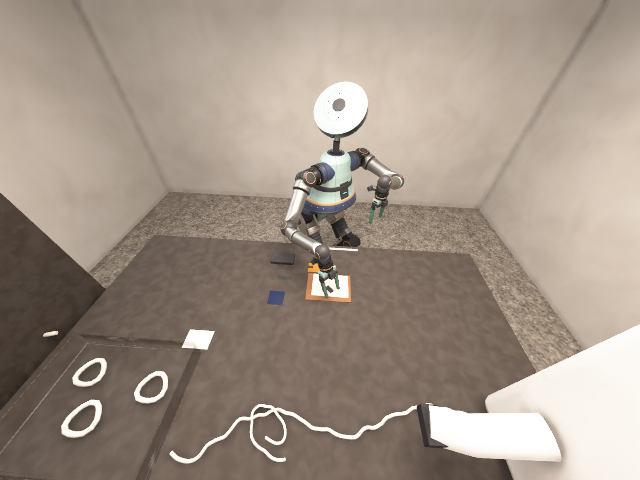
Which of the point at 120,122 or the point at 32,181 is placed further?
the point at 120,122

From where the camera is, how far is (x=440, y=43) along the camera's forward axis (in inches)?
72.55

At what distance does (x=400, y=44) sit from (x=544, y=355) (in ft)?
8.520

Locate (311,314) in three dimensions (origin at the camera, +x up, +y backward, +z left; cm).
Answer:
(-33.9, -103.8, 3.9)

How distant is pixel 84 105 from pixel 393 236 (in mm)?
3042

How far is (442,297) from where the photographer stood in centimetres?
111.9

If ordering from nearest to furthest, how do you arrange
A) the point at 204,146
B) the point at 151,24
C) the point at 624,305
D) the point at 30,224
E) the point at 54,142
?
the point at 30,224 < the point at 624,305 < the point at 54,142 < the point at 151,24 < the point at 204,146

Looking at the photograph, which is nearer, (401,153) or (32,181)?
(32,181)

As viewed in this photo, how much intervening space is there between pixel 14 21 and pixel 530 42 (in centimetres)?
366.7

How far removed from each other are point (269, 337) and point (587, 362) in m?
0.924

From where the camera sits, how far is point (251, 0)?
174.2 cm

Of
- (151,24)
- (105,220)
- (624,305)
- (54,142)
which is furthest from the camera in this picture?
(105,220)

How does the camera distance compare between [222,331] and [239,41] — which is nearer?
[222,331]

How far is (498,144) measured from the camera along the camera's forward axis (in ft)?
7.695

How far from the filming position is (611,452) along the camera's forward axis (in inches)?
17.05

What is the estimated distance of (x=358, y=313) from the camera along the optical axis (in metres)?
1.047

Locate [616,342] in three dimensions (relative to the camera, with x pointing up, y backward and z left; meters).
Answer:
(-0.197, -0.438, -0.571)

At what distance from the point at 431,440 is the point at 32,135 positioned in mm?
2814

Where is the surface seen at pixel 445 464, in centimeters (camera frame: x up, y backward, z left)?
(-68.2, -69.3, -38.2)

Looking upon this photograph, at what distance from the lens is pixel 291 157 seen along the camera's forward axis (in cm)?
258.0

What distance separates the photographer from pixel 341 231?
5.907 feet

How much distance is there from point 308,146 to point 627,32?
2.389 m

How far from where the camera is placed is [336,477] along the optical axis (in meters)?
0.668
